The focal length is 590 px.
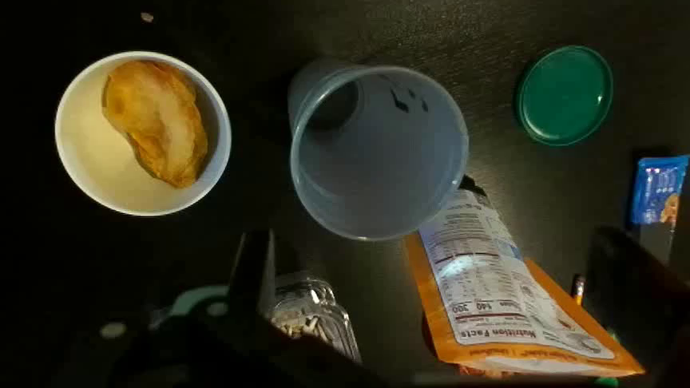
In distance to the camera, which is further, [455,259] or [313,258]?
[313,258]

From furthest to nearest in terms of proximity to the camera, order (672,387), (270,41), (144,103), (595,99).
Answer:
(595,99) > (270,41) > (144,103) > (672,387)

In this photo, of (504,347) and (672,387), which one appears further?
(504,347)

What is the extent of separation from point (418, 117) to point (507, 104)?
173 mm

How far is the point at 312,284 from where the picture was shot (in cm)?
52.9

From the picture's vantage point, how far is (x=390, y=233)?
331 mm

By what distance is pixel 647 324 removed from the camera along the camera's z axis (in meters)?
0.14

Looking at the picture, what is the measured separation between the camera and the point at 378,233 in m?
0.33

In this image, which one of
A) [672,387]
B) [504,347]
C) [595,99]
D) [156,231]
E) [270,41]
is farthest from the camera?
[595,99]

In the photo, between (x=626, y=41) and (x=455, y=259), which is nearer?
(x=455, y=259)

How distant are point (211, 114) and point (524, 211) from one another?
30.2 centimetres

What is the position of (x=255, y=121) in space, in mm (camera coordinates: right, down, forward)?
(-73, -58, 469)

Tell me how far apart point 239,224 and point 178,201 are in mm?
92

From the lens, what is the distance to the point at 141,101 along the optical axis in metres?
0.41

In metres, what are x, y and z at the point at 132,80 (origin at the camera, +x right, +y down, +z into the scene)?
(-0.147, -0.079, 0.398)

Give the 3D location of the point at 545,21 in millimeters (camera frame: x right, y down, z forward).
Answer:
(165, -142, 488)

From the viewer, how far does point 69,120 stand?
391 mm

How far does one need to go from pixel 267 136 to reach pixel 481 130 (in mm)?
186

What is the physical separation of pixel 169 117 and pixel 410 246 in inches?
8.12

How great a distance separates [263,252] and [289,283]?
39.1 cm

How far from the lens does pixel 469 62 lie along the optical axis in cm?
48.7

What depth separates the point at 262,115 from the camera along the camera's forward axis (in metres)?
0.47

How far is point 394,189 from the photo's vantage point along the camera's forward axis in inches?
14.44
